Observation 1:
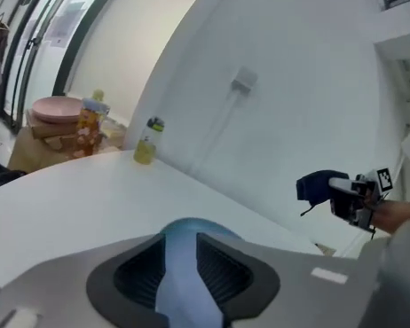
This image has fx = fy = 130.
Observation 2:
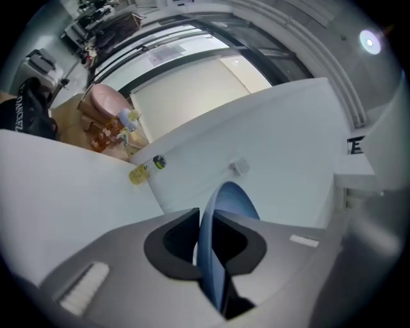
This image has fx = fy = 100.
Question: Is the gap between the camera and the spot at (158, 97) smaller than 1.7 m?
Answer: Yes.

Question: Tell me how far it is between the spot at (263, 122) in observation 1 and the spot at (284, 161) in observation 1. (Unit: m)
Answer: 0.218 m.

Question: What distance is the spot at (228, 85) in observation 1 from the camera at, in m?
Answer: 0.540 m.

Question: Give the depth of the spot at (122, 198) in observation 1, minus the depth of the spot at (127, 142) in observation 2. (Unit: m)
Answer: -0.258 m.

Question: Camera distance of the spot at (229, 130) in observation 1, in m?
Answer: 0.595 m.

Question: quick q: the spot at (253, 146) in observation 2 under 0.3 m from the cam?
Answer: No.

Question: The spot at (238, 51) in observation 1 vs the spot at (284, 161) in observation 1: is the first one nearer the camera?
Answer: Yes.

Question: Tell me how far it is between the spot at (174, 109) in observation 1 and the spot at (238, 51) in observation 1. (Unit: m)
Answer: 0.390 m.

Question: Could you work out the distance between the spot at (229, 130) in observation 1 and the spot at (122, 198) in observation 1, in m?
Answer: 0.502 m.

